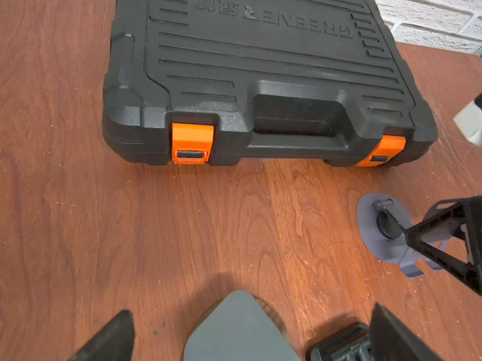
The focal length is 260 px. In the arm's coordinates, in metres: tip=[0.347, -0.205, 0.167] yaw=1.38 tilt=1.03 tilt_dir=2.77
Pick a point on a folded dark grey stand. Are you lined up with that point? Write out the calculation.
Folded dark grey stand: at (233, 344)
Spot straight below the gripper: (209, 325)
Gap right in the picture ≈ 0.021 m
Gap up in the picture ≈ -0.011 m
Picture right, in the arm's axes = (cos(yaw), sin(yaw)) = (cos(1.38), sin(1.38)) = (0.190, 0.982)
Picture up, in the arm's axes = (-sin(yaw), cos(yaw)) = (-0.982, 0.190)
Move = gap right * picture right + gap up * picture up = 0.021 * (0.190, 0.982) + (-0.011) * (-0.982, 0.190) = (0.015, 0.019) m
Target = tip + move = (0.347, -0.205) + (0.015, 0.019) = (0.362, -0.186) m
Length of the move = sqrt(0.015^2 + 0.019^2) = 0.024 m
Lined up (within 0.02 m)? 0.024 >= 0.02, so no
